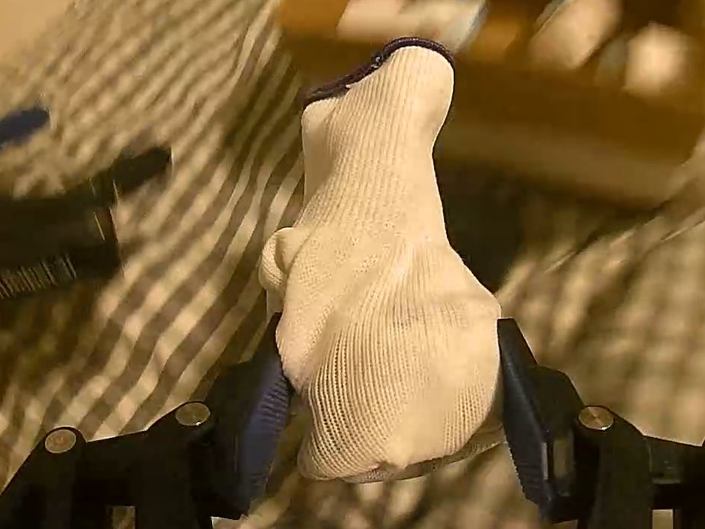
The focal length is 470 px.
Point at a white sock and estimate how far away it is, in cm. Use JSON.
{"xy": [388, 345], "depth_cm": 9.4}
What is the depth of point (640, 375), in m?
0.142
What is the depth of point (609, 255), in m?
0.236
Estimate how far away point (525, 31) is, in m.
0.325
